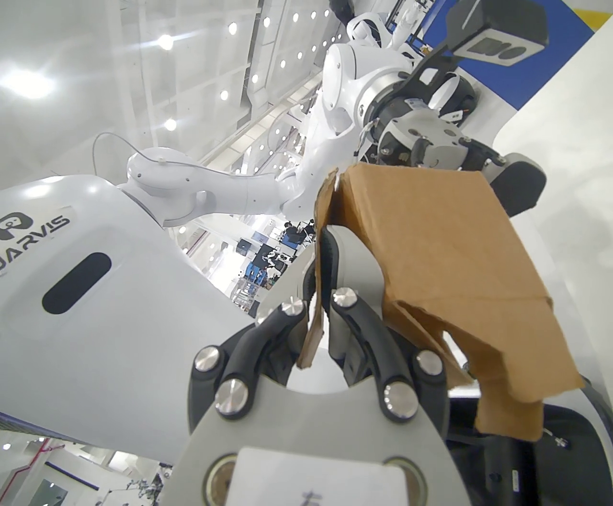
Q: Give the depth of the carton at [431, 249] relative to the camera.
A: 10.9 cm
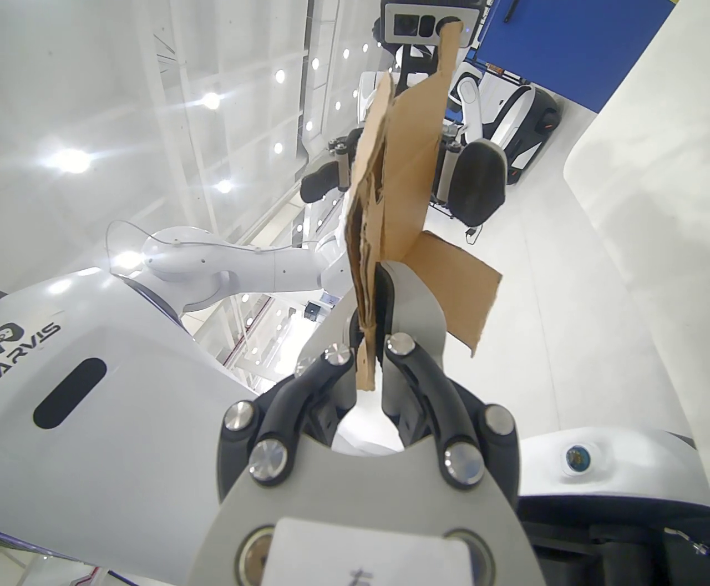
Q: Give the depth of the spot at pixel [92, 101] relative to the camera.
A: 286.7 cm
